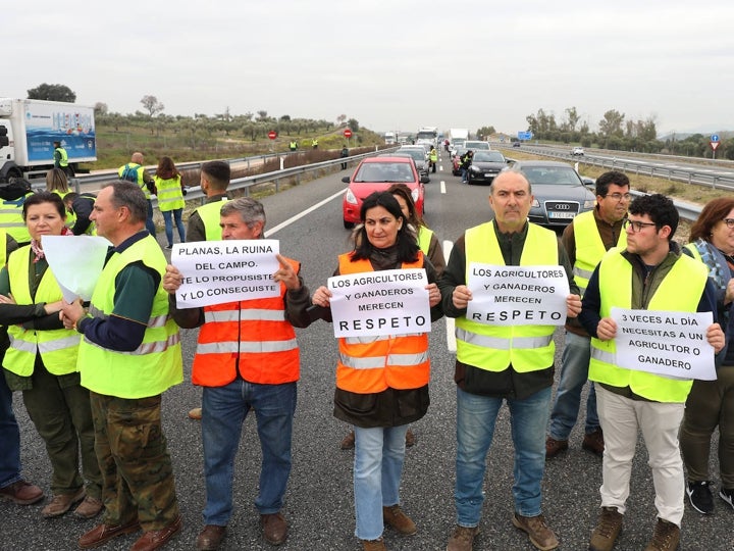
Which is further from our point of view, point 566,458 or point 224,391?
point 566,458

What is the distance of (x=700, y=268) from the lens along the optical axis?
9.71 ft

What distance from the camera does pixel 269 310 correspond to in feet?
10.2

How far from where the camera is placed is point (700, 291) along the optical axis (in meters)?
2.93

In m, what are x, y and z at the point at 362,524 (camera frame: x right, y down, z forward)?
(-0.02, 1.33, 3.00)

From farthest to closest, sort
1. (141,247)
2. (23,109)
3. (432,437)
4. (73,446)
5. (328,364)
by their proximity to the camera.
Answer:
1. (23,109)
2. (328,364)
3. (432,437)
4. (73,446)
5. (141,247)

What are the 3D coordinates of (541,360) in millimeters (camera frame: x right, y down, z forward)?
(955, 465, 3074)

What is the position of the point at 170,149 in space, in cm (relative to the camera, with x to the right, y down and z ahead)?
(-1593, -1022, 4566)

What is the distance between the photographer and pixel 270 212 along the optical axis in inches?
592

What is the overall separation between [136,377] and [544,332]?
7.28 feet

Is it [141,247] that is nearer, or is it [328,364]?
[141,247]

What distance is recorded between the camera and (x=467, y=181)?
25656 mm

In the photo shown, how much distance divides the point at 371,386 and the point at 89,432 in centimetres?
183

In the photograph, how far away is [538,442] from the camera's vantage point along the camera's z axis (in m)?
3.15

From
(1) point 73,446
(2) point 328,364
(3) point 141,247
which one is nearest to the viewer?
(3) point 141,247

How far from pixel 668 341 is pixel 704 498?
3.88ft

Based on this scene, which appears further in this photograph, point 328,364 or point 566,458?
point 328,364

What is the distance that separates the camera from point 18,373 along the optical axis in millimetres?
3297

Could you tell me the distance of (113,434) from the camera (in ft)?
9.96

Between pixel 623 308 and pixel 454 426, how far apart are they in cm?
181

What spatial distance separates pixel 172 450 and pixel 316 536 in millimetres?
1417

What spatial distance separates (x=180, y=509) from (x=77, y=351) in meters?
1.13

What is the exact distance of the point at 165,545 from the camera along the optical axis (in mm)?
3121
